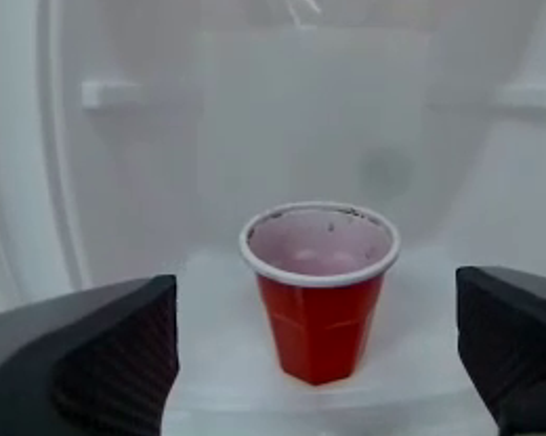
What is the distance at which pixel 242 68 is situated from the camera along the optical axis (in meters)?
0.328

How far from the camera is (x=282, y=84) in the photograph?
331mm

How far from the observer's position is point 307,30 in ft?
0.983

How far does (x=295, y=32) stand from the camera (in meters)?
0.303

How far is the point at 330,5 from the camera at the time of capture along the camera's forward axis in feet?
0.929

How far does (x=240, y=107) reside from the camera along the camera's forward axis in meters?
0.348

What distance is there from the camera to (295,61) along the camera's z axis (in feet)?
1.042

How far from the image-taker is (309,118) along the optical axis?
1.128 feet

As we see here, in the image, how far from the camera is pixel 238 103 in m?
0.347
